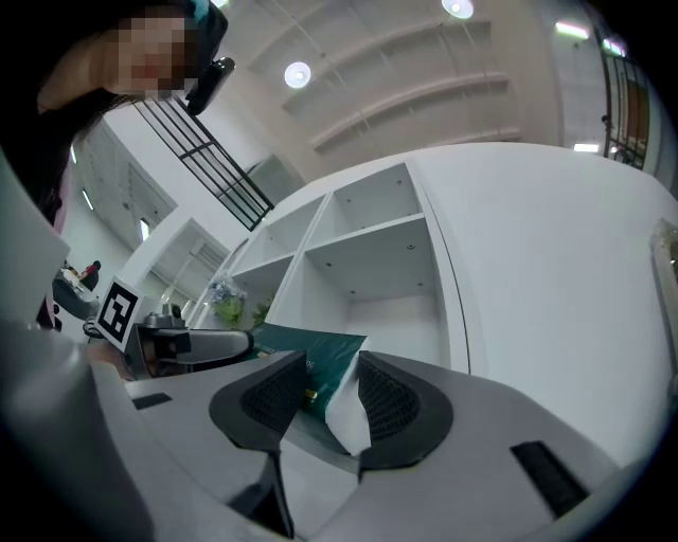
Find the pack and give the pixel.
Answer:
[311, 356]

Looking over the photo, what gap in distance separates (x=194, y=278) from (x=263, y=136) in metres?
3.973

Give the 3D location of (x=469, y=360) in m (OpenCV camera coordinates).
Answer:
(0.111, 0.075, 0.100)

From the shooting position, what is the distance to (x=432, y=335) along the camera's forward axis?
32.8 cm

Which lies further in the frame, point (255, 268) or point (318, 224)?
point (255, 268)

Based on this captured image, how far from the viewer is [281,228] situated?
75.6 centimetres

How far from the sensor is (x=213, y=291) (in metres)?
0.461

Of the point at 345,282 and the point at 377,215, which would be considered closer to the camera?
the point at 345,282

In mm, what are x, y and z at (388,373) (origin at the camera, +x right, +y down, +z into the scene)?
(26, 53, 72)

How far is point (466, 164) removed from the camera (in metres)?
0.629

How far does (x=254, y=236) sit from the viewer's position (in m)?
0.725

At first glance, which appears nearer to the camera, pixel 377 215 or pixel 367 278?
pixel 367 278

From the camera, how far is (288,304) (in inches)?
11.93

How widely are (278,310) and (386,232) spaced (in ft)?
0.799

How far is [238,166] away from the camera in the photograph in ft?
7.211

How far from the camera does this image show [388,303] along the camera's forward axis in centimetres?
44.2

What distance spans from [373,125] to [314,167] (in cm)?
154.9

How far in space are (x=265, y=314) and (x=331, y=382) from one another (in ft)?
1.424
